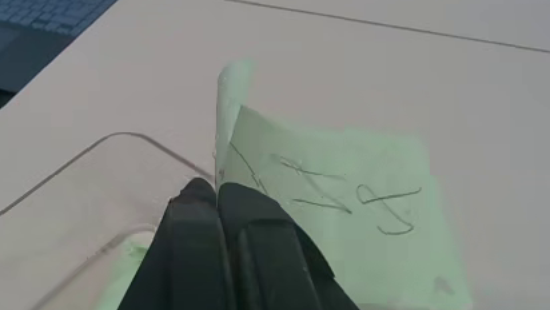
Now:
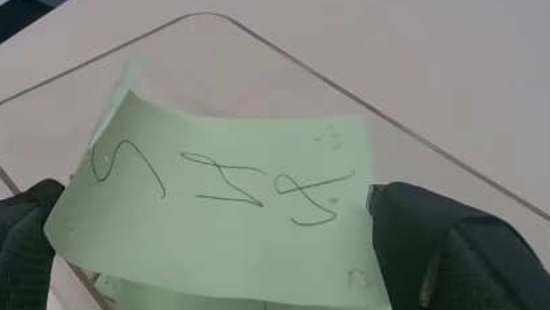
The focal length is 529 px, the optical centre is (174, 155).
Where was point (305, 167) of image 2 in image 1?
hidden
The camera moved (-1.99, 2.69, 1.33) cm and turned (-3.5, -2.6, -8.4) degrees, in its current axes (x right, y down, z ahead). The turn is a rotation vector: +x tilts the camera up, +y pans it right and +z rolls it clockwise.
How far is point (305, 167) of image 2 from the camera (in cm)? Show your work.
In image 1: hidden, so can't triangulate
Estimated depth ≈ 11.9 cm
